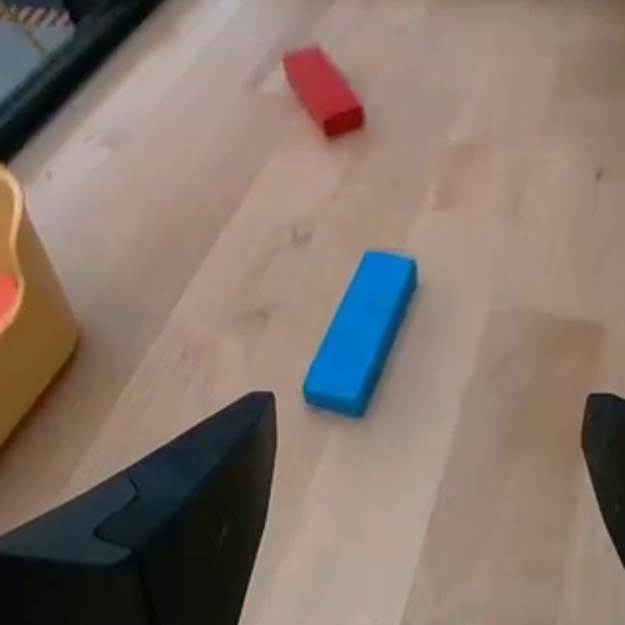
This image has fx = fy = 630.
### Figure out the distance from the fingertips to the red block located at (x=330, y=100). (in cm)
29.0 centimetres

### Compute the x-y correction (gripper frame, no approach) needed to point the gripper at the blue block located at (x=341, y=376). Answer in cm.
left by 2.2 centimetres, then down by 4.9 centimetres

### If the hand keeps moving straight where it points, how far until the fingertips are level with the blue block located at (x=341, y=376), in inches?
5.1 inches

